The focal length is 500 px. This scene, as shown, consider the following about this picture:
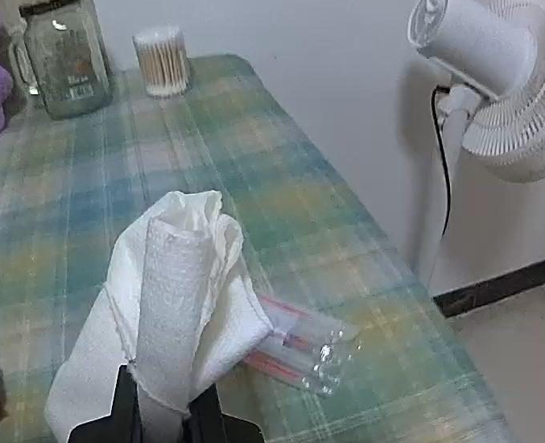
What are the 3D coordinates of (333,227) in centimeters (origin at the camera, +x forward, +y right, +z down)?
(32.5, 4.0, 0.4)

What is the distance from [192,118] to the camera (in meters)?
0.480

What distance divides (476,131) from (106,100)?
0.478 m

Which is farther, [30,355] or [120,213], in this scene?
[120,213]

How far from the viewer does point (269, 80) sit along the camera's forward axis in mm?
693

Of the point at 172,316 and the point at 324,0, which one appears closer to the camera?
the point at 172,316

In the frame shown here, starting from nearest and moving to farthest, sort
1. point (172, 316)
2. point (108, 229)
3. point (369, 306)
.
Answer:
1. point (172, 316)
2. point (369, 306)
3. point (108, 229)

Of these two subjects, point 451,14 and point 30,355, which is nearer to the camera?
point 30,355

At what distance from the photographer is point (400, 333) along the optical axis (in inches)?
9.88

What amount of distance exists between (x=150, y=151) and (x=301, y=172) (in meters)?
0.141

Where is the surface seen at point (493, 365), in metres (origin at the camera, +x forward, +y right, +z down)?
(1.073, 0.544, 0.324)

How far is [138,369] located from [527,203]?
1124 mm

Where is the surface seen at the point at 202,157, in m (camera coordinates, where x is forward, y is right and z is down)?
(0.414, -0.058, -0.054)

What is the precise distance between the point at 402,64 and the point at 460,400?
631 mm

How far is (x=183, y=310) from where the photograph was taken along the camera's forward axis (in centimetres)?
9.3

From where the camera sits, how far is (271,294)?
0.279 m

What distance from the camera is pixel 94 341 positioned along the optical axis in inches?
5.20

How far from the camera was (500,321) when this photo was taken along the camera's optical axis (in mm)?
1176

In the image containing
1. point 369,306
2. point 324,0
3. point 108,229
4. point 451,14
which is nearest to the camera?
point 369,306

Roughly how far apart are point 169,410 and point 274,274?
0.653 feet

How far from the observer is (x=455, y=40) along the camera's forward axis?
0.539 m

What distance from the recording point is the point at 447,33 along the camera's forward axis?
53.3 cm

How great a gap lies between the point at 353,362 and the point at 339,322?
26 mm
